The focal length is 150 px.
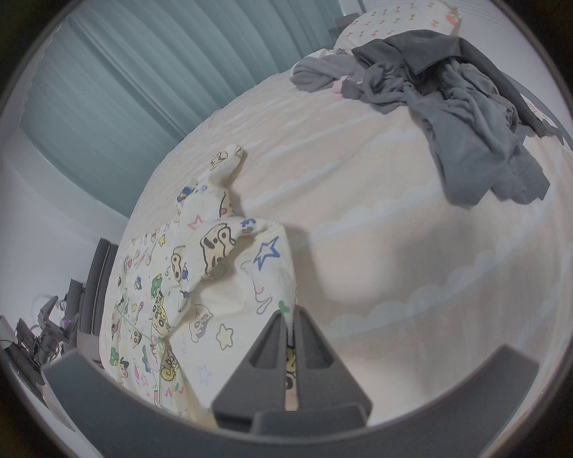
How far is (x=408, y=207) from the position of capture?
105 mm

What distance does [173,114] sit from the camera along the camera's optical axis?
93.4 cm

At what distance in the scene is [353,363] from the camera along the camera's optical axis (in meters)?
0.075

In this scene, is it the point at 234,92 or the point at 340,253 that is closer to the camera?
the point at 340,253

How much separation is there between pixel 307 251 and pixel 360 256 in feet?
0.137

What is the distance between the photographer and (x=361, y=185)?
0.431 ft

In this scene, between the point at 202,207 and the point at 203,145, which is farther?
the point at 203,145

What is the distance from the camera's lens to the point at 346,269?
10.7cm

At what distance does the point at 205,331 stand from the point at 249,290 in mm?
65

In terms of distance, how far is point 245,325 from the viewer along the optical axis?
0.108 meters

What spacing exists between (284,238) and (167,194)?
0.483m

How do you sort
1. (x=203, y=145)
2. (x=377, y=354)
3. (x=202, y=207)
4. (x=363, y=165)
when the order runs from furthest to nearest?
(x=203, y=145)
(x=202, y=207)
(x=363, y=165)
(x=377, y=354)

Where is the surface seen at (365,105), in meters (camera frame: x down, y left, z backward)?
(-0.202, -0.130, -0.192)

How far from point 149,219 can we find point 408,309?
624 mm

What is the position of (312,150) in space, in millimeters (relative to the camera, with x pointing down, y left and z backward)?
(-102, -35, -184)

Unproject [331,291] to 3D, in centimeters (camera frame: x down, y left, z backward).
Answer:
(4.5, -3.3, -10.4)

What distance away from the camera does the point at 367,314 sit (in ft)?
0.284

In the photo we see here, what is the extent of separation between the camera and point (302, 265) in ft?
0.405

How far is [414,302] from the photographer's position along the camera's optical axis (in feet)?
0.252

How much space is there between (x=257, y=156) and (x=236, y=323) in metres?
0.226

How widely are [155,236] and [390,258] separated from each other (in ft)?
1.430

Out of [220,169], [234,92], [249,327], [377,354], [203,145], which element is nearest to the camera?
[377,354]

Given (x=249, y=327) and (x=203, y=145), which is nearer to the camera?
(x=249, y=327)
